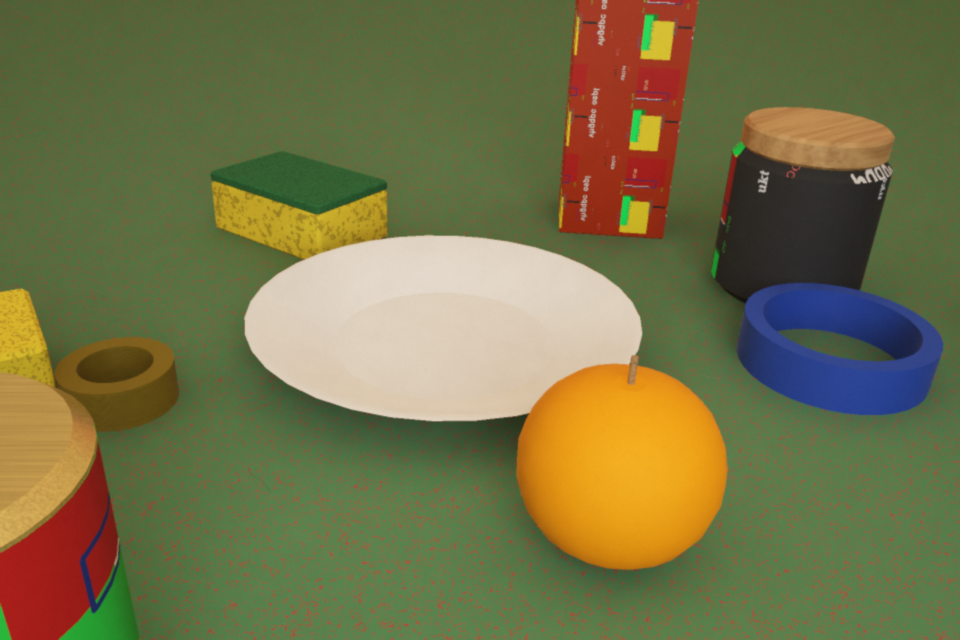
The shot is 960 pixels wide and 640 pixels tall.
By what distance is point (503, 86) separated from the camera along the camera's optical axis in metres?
0.982

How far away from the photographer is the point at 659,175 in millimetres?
561

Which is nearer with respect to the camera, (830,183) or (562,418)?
(562,418)

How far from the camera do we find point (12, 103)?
83.3 cm

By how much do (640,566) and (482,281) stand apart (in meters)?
0.239

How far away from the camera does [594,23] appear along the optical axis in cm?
52.0

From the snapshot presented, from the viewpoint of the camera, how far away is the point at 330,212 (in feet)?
1.683

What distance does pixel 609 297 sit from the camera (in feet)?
1.487

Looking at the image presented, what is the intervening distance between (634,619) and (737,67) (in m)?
1.005

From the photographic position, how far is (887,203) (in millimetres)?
666

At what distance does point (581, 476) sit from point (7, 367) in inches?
9.48

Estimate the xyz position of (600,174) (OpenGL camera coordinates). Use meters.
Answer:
(0.080, 0.097, -0.564)

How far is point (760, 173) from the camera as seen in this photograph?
460 mm

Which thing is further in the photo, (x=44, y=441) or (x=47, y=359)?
(x=47, y=359)

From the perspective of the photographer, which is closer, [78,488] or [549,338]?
[78,488]

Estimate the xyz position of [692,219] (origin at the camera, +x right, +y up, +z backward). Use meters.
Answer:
(0.155, 0.073, -0.618)

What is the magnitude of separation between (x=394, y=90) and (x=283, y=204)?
18.21 inches
